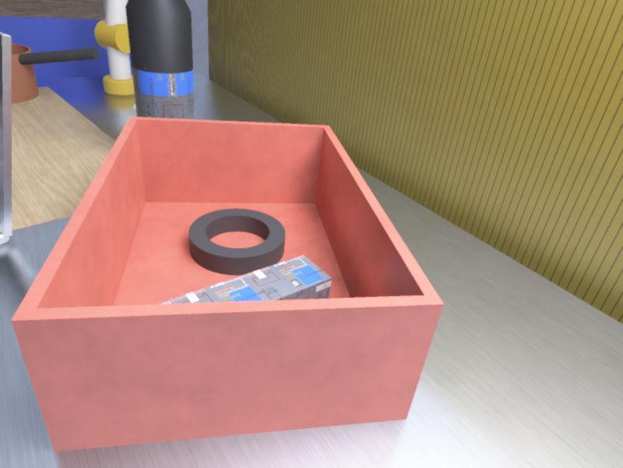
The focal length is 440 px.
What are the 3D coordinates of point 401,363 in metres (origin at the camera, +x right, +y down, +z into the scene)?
(0.065, 0.094, 0.320)

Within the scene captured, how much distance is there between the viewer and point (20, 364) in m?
0.366

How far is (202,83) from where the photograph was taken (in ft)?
4.060

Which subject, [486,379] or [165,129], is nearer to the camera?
[486,379]

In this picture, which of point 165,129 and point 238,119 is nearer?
point 165,129

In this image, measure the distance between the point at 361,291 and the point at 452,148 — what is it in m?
0.342

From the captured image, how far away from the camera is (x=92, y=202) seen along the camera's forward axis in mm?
367

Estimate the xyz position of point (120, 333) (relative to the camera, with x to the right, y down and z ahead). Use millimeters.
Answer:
(-114, 59, 263)

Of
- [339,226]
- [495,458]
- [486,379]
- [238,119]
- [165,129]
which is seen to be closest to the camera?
[495,458]

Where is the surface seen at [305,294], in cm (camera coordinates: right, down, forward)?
(-0.6, 5.9, 42.9)

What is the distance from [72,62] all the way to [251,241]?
104.3cm

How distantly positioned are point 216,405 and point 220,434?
1.30 inches

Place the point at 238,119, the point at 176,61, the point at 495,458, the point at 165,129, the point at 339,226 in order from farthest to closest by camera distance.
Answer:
the point at 238,119 > the point at 176,61 > the point at 165,129 > the point at 339,226 > the point at 495,458

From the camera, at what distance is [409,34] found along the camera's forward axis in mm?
695

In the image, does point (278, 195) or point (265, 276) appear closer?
point (265, 276)

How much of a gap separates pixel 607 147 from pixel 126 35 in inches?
38.51

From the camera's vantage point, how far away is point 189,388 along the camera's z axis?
0.973 ft

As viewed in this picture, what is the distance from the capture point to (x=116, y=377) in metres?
0.280

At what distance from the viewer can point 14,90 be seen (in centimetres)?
92.2

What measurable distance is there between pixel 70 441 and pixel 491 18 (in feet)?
2.115

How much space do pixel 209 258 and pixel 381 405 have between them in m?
0.244

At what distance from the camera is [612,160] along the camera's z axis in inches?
19.57

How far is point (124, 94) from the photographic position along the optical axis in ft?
3.468
